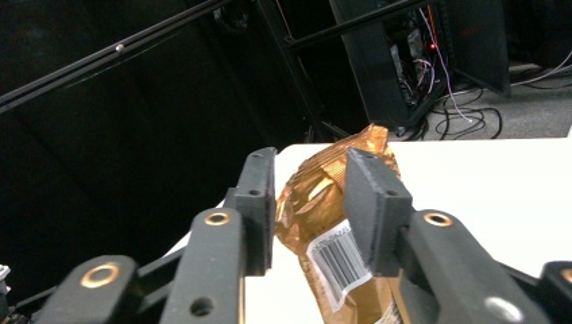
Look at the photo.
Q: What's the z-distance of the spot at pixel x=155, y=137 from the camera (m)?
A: Its depth is about 1.123 metres.
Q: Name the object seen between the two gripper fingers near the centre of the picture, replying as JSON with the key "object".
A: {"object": "shiny brown packet"}
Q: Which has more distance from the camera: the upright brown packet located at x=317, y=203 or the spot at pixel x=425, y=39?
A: The more distant is the spot at pixel x=425, y=39.
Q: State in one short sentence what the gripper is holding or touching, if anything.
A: The gripper's fingers are around a shiny copper-brown packet, though it isn't clear whether they are touching it.
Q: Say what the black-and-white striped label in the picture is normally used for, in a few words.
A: Scanning to identify a product
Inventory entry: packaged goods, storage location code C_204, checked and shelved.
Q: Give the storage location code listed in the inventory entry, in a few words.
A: C_204
